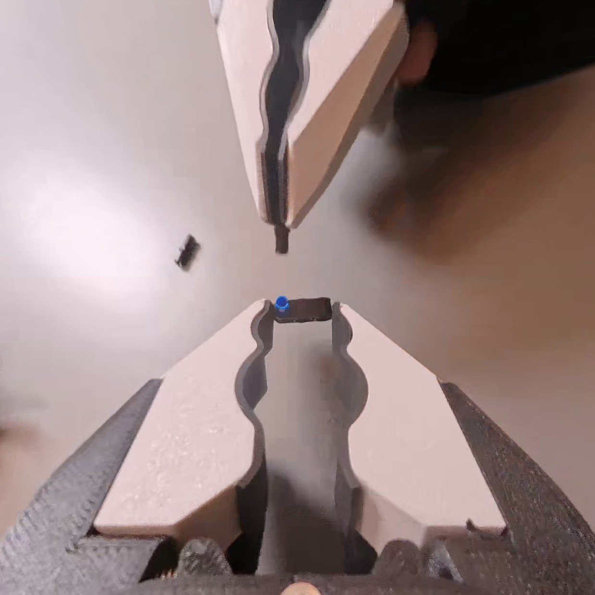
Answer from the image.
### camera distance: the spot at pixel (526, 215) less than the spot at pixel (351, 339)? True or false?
False.

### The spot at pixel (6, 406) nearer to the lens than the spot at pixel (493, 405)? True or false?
False.

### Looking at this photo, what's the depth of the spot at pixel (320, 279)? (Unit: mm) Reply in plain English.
179 millimeters.

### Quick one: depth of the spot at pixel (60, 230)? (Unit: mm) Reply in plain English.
Roughly 215 millimeters.

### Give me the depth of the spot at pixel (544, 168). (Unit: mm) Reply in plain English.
Approximately 190 millimeters.

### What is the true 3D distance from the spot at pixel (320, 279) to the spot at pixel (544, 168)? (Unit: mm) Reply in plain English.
Roughly 120 millimeters in a straight line.

